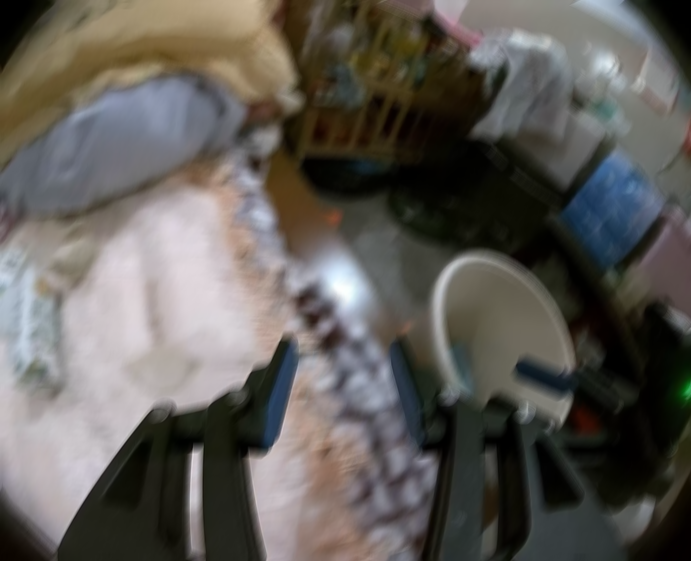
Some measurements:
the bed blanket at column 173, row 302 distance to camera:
188 mm
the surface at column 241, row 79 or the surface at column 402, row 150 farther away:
The surface at column 402, row 150
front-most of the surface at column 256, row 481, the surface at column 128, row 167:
The surface at column 256, row 481
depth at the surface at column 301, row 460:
140 mm
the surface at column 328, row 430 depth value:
154 mm
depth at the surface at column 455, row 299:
393 mm
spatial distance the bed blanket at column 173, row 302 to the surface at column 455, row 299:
378 mm
